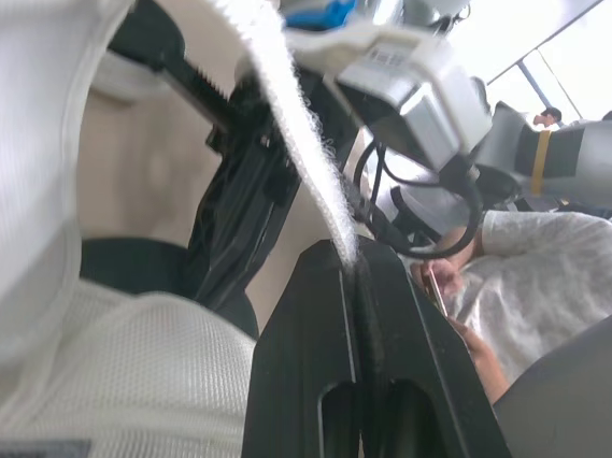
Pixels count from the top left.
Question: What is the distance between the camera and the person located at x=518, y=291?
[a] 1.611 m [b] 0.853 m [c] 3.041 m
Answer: b

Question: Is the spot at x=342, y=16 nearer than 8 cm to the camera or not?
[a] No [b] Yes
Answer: a

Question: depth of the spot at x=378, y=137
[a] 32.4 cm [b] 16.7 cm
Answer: b

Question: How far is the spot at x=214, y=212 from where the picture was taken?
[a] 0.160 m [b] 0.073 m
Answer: a

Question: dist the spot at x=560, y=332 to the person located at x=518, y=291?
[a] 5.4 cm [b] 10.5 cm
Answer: b

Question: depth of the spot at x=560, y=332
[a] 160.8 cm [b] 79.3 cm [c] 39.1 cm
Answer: b

